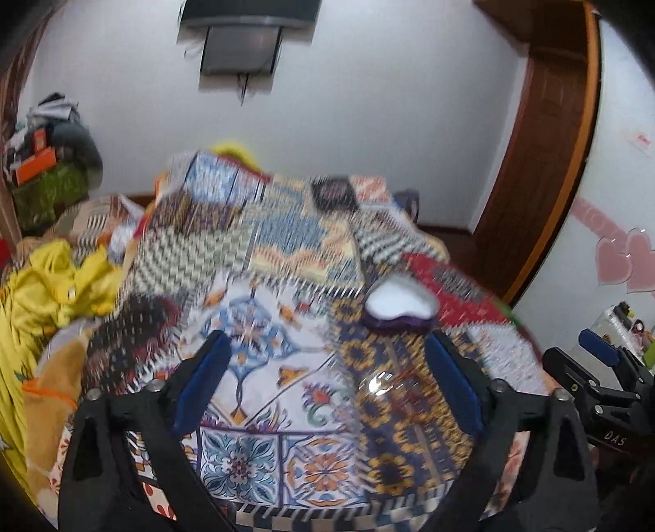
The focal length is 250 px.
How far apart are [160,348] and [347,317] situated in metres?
0.231

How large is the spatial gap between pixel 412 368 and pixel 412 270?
0.652ft

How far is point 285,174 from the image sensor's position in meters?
1.438

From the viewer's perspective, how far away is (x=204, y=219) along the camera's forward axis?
0.501m

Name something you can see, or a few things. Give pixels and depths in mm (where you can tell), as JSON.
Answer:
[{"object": "blurred glinting ring", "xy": [384, 382]}, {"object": "patchwork bedspread", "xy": [262, 393], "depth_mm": 181}]

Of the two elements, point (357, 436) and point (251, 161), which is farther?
point (251, 161)

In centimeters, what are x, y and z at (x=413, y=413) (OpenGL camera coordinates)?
(8.4, -14.9, -20.8)

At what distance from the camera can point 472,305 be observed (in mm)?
359

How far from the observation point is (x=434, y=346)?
0.099m

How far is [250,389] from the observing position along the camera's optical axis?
181 millimetres

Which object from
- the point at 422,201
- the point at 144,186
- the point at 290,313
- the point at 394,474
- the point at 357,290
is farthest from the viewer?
the point at 422,201

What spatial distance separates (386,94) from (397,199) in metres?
0.688

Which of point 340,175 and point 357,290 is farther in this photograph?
point 340,175

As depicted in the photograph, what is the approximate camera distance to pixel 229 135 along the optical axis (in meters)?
1.206

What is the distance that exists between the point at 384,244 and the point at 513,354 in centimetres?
30.8

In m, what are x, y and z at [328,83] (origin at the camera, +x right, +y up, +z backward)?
(-0.002, 1.011, -1.152)

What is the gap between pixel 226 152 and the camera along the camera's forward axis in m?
1.244

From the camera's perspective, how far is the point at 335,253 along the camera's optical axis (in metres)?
0.410
